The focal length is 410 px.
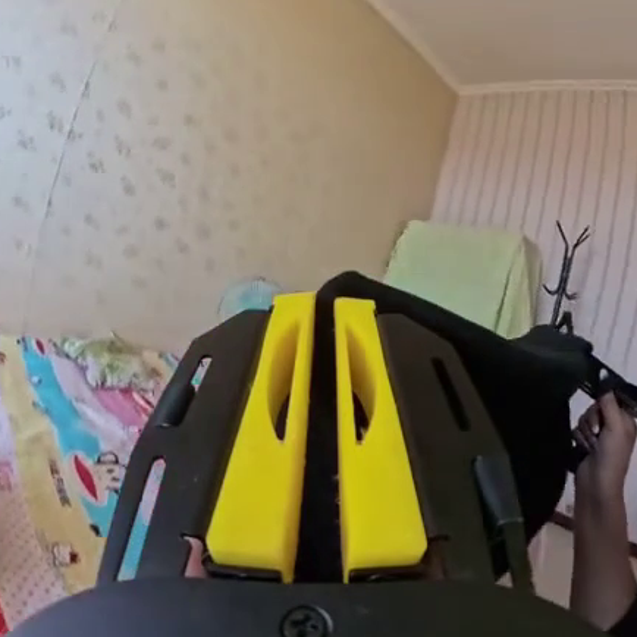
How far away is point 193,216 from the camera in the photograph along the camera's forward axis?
1770 millimetres

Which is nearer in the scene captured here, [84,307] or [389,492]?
[389,492]

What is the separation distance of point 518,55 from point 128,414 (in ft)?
9.311

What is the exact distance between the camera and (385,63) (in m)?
2.199

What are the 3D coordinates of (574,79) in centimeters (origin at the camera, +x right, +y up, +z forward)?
(168.0, 155.1, 212.3)

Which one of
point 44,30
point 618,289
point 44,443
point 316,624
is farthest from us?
point 618,289

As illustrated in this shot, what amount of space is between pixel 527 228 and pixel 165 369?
2.193 m

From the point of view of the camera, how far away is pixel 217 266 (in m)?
1.915

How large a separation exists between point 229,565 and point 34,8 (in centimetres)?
188.1

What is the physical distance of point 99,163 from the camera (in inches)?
57.02

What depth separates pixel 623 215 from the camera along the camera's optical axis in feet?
6.488

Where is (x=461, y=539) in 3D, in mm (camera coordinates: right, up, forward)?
(24, -38, 63)

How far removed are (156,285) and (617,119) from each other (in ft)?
9.192

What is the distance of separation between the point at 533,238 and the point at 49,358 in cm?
258.7

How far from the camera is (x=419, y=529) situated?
65mm

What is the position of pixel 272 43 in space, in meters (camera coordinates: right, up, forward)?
(-0.228, 1.329, 1.735)

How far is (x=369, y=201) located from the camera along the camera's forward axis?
242.0 centimetres

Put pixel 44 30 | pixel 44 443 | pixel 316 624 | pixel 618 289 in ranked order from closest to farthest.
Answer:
pixel 316 624, pixel 44 443, pixel 44 30, pixel 618 289

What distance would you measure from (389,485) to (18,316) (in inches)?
70.34

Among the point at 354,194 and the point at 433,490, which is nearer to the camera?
the point at 433,490

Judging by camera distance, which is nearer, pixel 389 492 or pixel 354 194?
pixel 389 492

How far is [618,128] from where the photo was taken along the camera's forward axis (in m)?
1.980

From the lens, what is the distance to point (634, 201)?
6.337 feet
